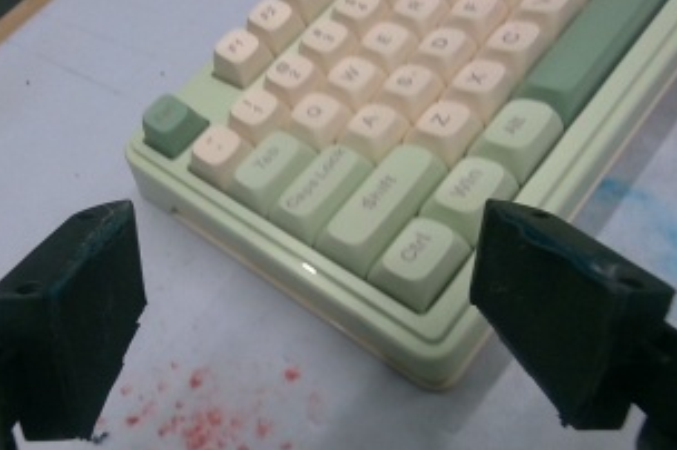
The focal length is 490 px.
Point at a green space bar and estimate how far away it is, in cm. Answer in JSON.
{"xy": [562, 81], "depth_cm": 13.5}
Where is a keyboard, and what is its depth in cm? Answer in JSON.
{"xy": [375, 112], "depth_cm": 15.0}
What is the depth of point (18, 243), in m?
0.220
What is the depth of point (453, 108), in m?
0.141
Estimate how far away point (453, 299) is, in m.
0.121
